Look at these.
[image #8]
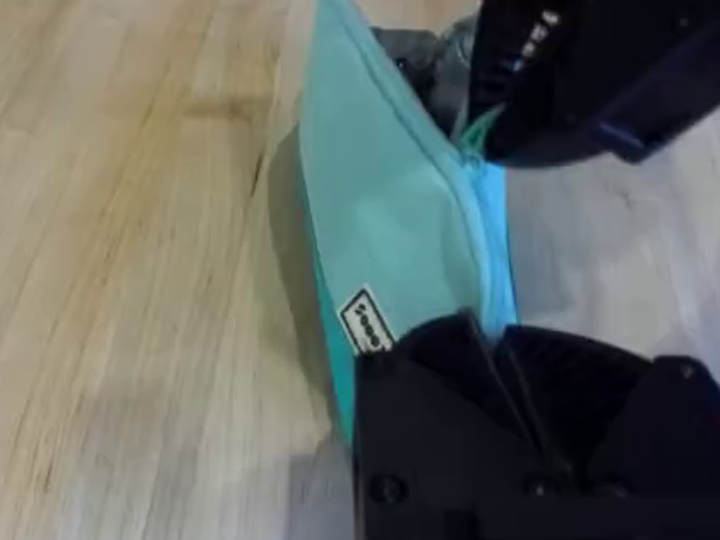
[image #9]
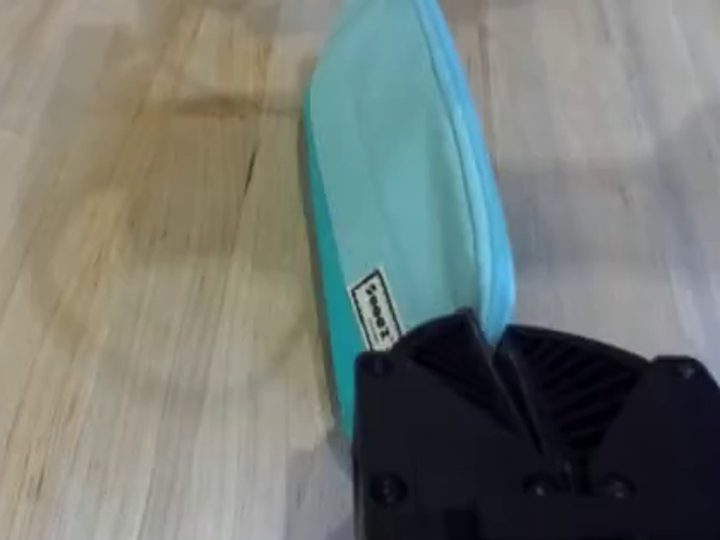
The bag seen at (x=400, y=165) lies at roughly 21.9 cm from the camera.
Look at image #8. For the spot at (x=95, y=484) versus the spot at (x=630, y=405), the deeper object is the spot at (x=95, y=484).
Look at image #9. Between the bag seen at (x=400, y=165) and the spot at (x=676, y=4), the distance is 36.1 cm.
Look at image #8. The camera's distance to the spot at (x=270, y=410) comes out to 26.5 cm.
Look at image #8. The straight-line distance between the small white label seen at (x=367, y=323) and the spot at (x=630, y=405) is 11.6 cm.
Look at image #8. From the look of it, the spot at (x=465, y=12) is 43.0 cm from the camera.
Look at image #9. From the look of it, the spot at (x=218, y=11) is 38.7 cm from the camera.
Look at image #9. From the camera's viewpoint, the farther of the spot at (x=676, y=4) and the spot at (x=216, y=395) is the spot at (x=676, y=4).
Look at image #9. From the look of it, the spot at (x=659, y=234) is 34.7 cm from the camera.
